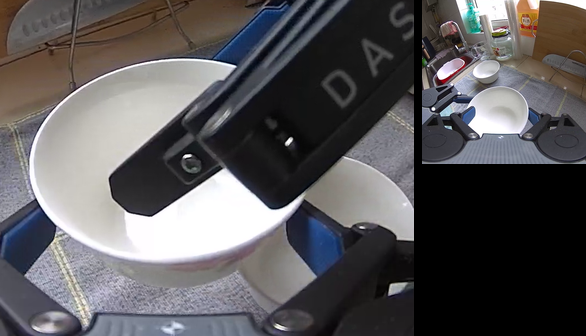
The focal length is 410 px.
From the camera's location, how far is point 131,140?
17.9 centimetres

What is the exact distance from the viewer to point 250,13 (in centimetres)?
50.4

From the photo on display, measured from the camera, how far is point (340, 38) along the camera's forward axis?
0.053 meters

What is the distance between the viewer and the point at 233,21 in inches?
19.27

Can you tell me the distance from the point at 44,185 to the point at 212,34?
0.376 m

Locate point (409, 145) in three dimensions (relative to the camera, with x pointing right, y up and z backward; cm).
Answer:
(17.5, 1.4, -32.1)

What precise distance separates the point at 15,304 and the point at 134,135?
122 millimetres

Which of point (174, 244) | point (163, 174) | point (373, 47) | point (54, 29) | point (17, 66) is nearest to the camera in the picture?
point (373, 47)

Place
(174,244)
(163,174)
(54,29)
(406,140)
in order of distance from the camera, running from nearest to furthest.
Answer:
(163,174)
(174,244)
(406,140)
(54,29)

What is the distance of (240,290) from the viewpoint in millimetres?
242

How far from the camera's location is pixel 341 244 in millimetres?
107

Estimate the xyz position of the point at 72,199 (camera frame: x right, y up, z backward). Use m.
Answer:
(-0.049, -0.012, -0.145)

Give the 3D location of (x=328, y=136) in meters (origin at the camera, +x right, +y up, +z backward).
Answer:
(0.018, 0.004, -0.060)

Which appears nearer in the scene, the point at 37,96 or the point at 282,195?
the point at 282,195

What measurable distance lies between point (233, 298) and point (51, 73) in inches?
12.66

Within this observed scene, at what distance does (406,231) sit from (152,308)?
15.6cm

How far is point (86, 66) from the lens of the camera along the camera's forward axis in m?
0.427

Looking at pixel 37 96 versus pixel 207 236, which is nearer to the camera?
pixel 207 236

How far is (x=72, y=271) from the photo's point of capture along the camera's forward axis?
0.823ft

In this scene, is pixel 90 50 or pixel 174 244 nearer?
pixel 174 244

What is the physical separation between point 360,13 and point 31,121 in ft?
1.167

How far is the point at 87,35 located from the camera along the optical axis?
0.476m

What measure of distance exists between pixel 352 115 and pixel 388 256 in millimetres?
49
